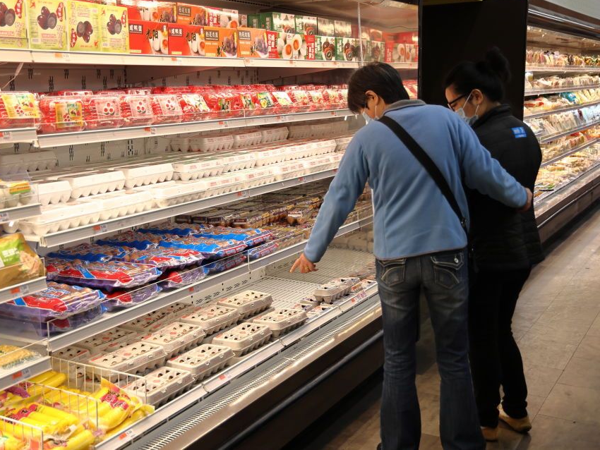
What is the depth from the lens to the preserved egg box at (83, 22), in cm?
256.6
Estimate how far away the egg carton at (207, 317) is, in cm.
339.6
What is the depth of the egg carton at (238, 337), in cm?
322.9
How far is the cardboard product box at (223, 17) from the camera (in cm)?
344.8
